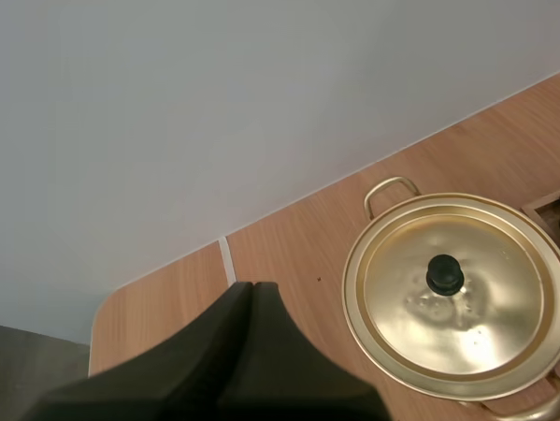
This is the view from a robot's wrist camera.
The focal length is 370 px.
sensor-to-spot at (164, 295) distance: 49.5 cm
measured depth of the spot at (120, 275): 51.5 cm
lens-to-spot at (509, 143) distance: 40.5 cm
estimated depth of the spot at (195, 21): 28.4 cm
camera range to the spot at (30, 139): 32.2 cm
distance the spot at (409, 243) to the spot at (30, 139): 34.6 cm
sensor-to-spot at (409, 243) distance: 31.9 cm
